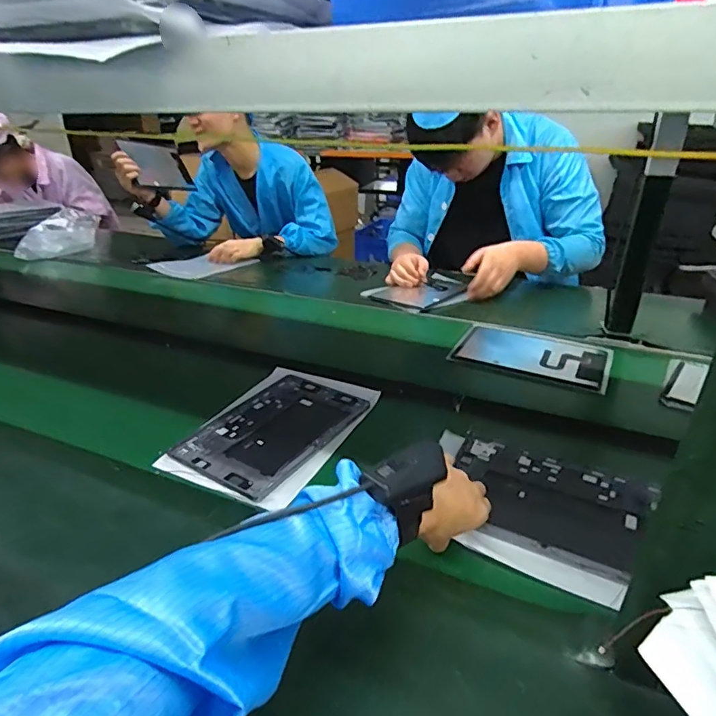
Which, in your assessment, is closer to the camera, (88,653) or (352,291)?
(88,653)

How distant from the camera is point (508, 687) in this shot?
0.40m

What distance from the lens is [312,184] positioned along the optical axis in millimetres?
1615

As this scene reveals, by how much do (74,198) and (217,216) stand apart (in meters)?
0.89

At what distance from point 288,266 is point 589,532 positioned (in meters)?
1.18

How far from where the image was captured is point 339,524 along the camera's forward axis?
1.156 ft

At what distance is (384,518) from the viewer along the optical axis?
1.265 feet

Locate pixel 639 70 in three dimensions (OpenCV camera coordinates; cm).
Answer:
(15.2, -15.6, 27.1)

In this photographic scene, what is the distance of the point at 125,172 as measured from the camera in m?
1.44

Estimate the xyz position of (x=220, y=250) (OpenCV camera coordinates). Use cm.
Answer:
(-41.4, -32.3, 150.7)

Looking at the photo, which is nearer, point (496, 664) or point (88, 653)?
point (88, 653)

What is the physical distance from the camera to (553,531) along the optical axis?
1.807 feet

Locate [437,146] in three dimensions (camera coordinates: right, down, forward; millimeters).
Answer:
(196, -523, 1237)

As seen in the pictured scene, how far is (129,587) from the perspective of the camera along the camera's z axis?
0.26 metres

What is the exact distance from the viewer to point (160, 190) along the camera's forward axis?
159.1cm

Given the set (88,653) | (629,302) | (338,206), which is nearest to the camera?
(88,653)

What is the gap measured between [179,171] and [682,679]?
69.74 inches

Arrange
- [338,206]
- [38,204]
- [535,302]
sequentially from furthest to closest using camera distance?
[338,206]
[38,204]
[535,302]

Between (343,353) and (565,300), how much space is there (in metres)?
0.65

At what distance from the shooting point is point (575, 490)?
61.3cm

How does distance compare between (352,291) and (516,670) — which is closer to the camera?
(516,670)

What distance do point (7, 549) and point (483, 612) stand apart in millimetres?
524

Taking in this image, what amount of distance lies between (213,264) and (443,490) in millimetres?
1245
